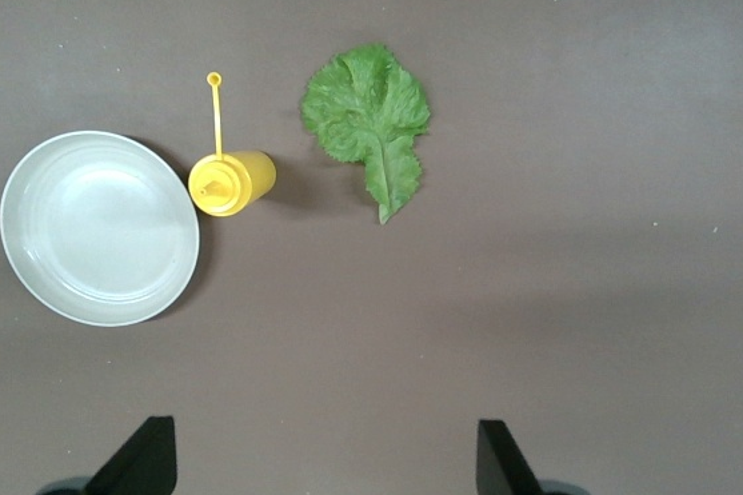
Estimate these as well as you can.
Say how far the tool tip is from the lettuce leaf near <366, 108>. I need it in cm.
38.6 cm
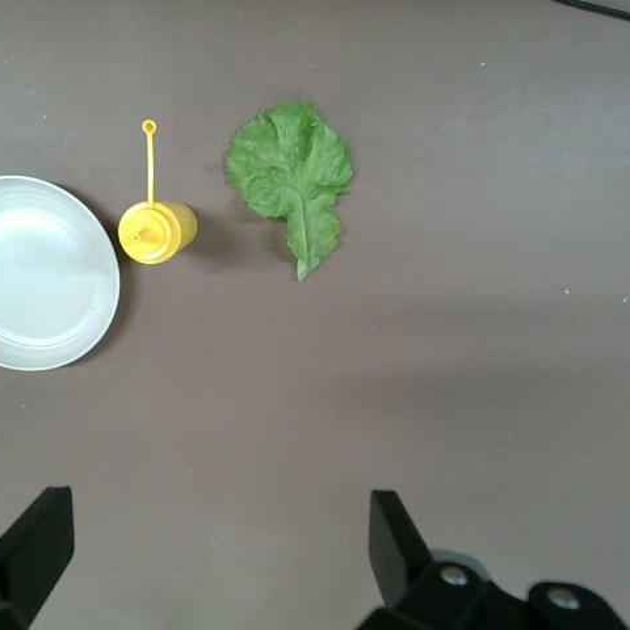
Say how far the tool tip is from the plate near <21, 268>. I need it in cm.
44.6 cm
